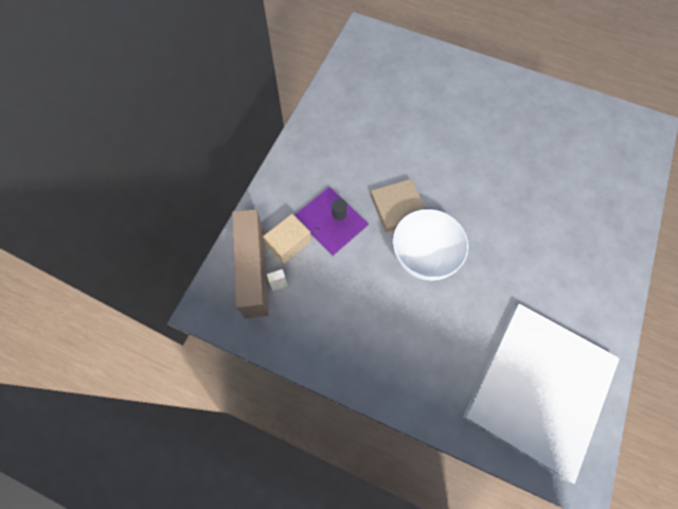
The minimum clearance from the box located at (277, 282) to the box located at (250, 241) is 8mm.
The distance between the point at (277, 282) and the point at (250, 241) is 98mm.
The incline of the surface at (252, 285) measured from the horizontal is 0°.
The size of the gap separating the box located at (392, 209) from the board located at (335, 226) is 29mm.
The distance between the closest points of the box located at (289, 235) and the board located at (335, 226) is 9mm.
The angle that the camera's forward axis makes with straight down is 22°.
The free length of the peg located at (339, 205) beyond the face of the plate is 40mm.
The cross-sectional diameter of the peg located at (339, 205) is 35mm.
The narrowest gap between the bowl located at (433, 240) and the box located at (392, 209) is 19mm.
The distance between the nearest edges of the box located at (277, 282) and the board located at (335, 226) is 108mm.
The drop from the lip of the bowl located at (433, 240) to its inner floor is 75mm.
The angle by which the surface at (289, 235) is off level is 0°.
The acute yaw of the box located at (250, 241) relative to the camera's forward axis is 9°.
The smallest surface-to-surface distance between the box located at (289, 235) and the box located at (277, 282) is 33mm.
